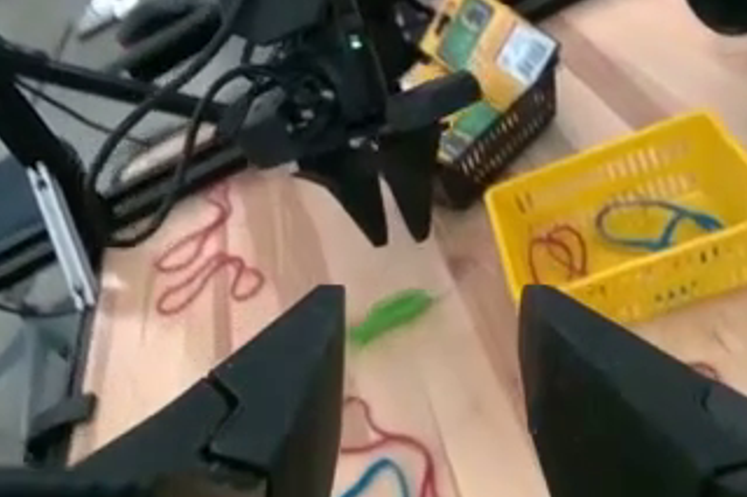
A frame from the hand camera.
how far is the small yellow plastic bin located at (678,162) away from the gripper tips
About 43.8 cm from the small yellow plastic bin.
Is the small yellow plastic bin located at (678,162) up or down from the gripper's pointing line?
Move down.
